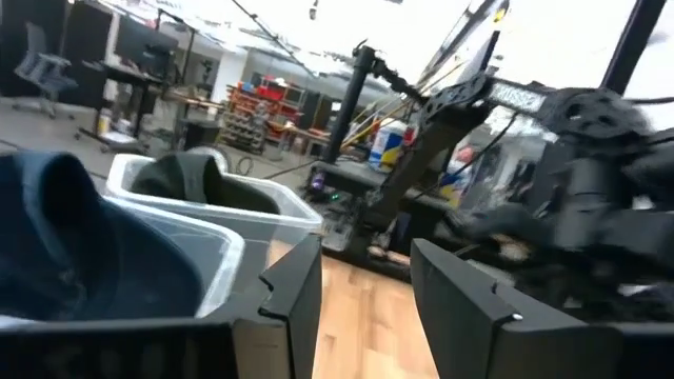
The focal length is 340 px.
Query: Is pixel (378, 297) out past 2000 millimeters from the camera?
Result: no
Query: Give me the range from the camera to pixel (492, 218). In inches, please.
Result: around 11.7 inches
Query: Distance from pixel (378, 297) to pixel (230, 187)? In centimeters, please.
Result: around 36.0 centimeters
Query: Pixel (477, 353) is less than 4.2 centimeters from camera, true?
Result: no
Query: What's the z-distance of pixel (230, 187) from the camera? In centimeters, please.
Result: around 47.7 centimeters
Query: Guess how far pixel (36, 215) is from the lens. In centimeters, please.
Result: around 25.3 centimeters
